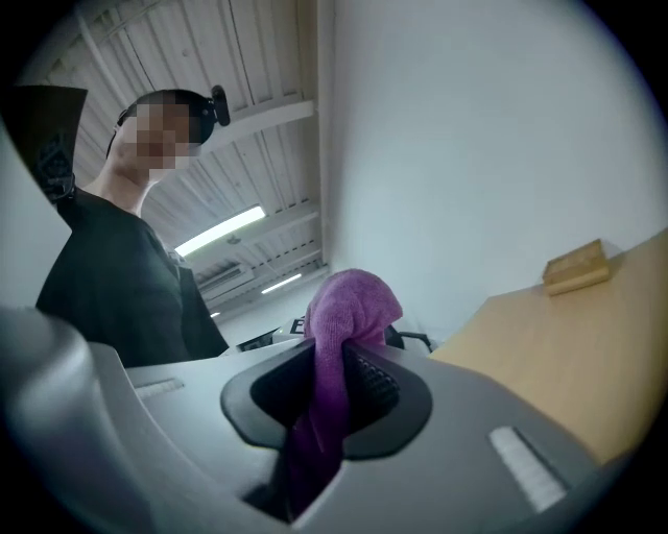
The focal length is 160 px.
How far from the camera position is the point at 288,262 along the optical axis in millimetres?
3379

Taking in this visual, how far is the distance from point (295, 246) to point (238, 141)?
7.729 ft

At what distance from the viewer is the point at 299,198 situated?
226.4 centimetres

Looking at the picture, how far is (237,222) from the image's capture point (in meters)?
1.451

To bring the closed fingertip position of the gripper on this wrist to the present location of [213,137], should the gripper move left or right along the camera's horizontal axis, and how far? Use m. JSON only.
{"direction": "left", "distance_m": 0.892}

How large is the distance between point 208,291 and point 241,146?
2.817 metres

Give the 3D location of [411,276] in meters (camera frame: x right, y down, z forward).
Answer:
(0.631, 0.130, 1.155)

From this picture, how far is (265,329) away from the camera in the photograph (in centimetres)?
349.9

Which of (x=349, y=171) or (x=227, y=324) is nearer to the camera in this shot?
(x=349, y=171)

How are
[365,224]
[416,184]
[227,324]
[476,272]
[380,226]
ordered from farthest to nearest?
[227,324], [365,224], [380,226], [416,184], [476,272]

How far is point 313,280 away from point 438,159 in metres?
3.608

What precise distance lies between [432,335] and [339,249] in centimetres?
188.2

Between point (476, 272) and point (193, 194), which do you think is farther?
point (193, 194)

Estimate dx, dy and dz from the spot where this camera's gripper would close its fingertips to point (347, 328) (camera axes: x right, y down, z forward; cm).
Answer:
(1.7, -0.9, -1.0)

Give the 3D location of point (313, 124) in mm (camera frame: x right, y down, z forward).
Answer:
(-155, -1210, 1150)

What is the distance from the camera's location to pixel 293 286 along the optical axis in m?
3.821

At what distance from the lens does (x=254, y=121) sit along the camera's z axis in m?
0.912

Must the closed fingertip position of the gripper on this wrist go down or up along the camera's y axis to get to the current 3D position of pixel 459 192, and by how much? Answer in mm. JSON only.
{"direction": "up", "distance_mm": 347}

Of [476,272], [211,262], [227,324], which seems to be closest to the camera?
[476,272]

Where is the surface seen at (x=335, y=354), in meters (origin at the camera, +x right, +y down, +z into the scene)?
(0.003, 0.059, 0.091)

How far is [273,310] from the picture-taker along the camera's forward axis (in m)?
3.657

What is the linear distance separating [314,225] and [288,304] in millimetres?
2035

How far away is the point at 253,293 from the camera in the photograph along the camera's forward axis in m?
3.668

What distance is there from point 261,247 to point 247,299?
1.679m

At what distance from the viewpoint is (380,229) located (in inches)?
50.86

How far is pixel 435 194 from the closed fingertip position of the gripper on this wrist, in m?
0.854
